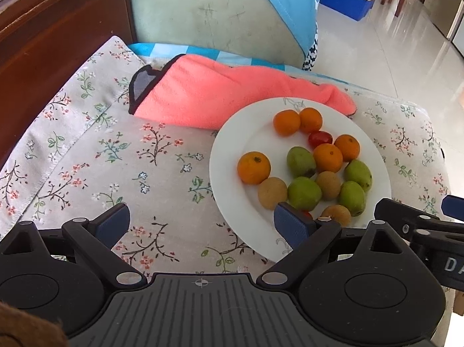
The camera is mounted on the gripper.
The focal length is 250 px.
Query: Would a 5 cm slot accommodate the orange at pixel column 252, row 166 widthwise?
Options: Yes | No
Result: Yes
